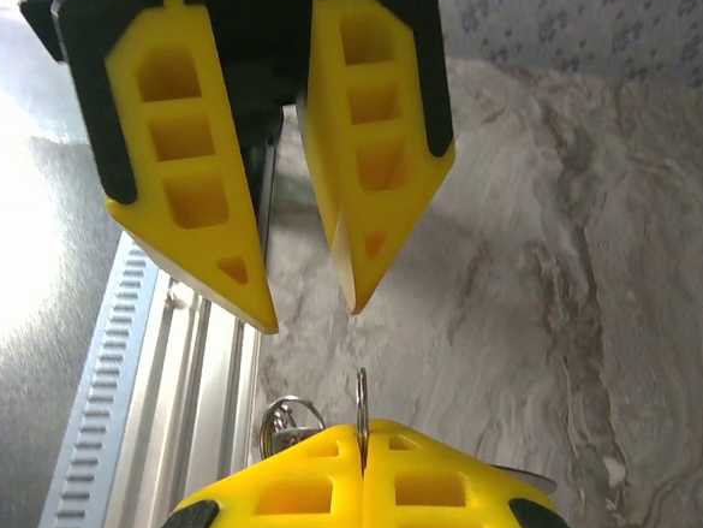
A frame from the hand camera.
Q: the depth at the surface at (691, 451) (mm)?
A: 388 millimeters from the camera.
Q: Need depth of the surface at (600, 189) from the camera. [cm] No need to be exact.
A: About 54 centimeters.
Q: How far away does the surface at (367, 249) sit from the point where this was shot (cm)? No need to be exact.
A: It's 10 centimeters away.
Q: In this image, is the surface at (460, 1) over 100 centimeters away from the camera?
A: No
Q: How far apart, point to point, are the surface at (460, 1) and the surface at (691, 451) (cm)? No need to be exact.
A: Around 58 centimeters, point to point.
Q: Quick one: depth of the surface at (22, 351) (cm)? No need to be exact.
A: The depth is 36 centimeters.
